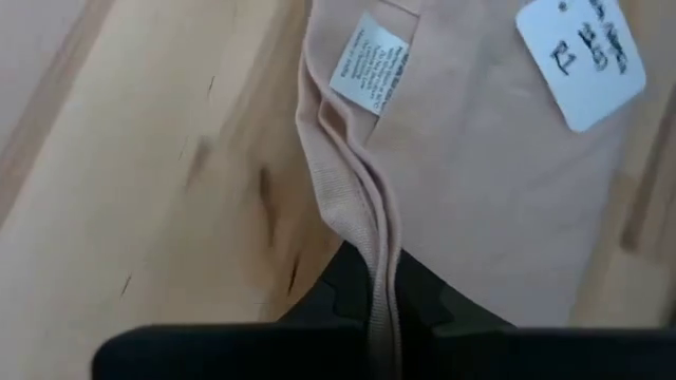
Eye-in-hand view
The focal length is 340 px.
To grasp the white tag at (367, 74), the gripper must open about 23 mm.
